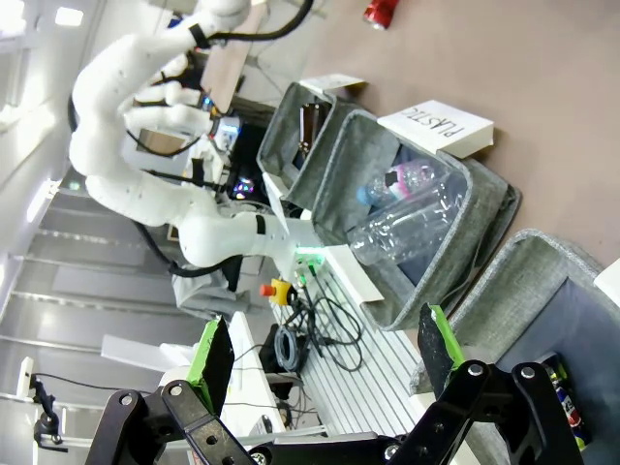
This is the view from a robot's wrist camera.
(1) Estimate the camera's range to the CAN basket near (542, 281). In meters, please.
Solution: 0.316 m.
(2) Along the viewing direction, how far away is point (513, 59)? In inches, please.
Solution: Maybe 15.0 in.
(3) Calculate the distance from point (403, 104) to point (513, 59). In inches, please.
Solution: I'd say 8.8 in.
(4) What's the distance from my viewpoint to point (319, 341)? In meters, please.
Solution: Around 0.936 m.
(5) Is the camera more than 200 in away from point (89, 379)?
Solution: No.
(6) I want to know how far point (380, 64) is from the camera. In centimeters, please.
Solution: It's roughly 63.7 cm from the lens.
